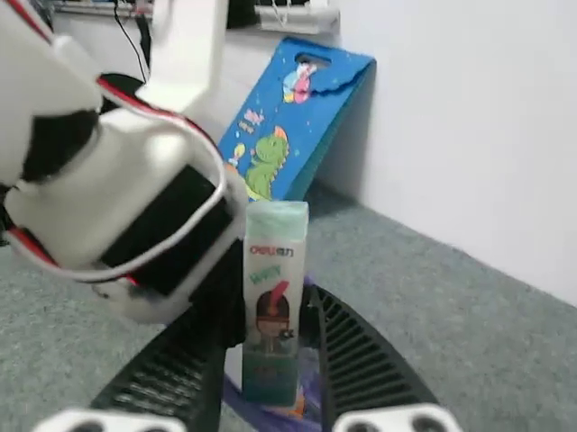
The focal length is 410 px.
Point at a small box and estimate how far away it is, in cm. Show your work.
Pixel: (272, 315)
Endpoints: (246, 307), (299, 309)
Size in the image = sqrt((299 - 246)^2 + (309 - 307)^2) = 53 px
Actual size: about 1.5 cm
Distance from the camera = focal length * actual size / size in the image = 410 * 1.5 / 53 = 11.6 cm
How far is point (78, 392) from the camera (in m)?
0.34
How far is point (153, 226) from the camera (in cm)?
12.6
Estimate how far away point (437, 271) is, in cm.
48.3
